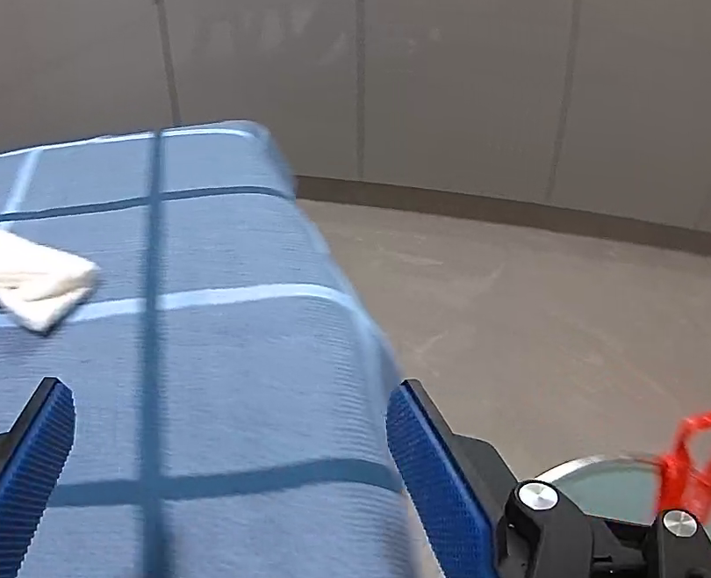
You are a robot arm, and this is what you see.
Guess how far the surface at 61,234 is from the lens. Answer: 11.7 in
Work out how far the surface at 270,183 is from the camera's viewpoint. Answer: 14.1 in
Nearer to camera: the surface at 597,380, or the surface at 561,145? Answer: the surface at 597,380
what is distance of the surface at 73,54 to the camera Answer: 42.0 in
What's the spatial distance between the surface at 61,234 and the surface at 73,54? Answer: 41.0 in
